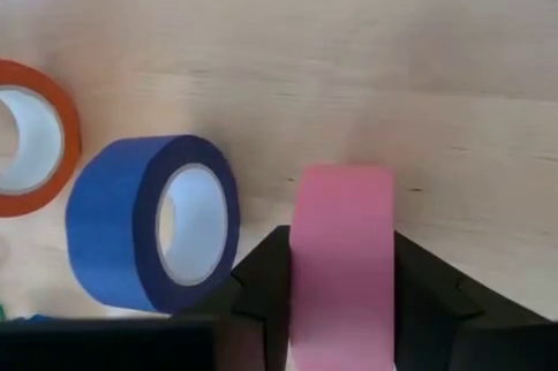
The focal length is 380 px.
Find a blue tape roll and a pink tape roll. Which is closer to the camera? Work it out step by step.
Blue tape roll: pixel (155, 221), depth ≈ 10.7 cm
Pink tape roll: pixel (341, 272), depth ≈ 8.2 cm
Depths: 8.2 < 10.7
Closer to the camera: pink tape roll
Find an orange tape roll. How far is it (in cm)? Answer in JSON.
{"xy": [5, 136], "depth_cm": 18.7}
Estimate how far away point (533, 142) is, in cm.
11.7
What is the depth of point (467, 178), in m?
0.13
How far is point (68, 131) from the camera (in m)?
0.17
